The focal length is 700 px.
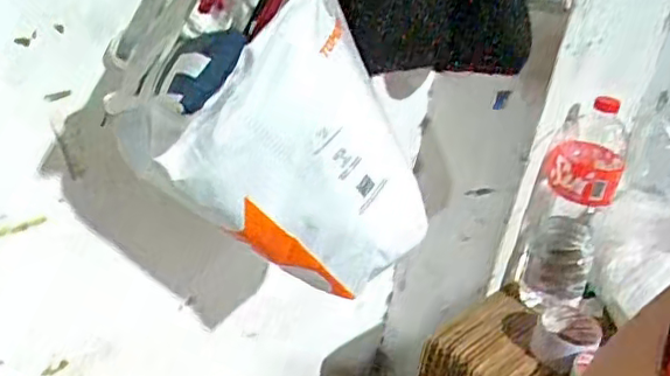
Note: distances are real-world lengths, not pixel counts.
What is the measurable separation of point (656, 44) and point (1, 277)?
0.916m

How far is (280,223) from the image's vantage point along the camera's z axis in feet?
2.148

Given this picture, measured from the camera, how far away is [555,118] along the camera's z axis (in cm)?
89.1

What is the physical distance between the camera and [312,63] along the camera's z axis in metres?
0.597

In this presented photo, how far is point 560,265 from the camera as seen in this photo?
3.236ft

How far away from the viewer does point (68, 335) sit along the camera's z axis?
77.5cm

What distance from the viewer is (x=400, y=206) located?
2.245 feet

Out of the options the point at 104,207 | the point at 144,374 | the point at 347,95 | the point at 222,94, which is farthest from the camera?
the point at 144,374

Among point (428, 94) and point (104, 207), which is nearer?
point (104, 207)

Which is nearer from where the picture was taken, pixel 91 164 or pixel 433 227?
pixel 91 164

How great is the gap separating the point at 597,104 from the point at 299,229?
437mm

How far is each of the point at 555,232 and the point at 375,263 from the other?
0.408 meters

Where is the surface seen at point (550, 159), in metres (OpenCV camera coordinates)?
(0.285, -0.038, 0.928)

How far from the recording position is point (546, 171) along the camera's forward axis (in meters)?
0.932

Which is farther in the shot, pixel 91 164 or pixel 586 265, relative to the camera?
pixel 586 265

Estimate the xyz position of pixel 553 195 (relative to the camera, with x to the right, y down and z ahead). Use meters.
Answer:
(0.299, 0.010, 0.959)

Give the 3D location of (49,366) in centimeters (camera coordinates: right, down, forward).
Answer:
(-31.5, 19.7, 77.5)

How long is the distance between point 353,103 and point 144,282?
35.1cm

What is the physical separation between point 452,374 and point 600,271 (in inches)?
10.05

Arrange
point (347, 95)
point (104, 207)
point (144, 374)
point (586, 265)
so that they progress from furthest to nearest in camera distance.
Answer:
point (586, 265) → point (144, 374) → point (104, 207) → point (347, 95)

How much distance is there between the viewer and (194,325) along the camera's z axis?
906 mm

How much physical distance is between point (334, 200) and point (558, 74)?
0.352 m

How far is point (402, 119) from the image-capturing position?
1.039 metres
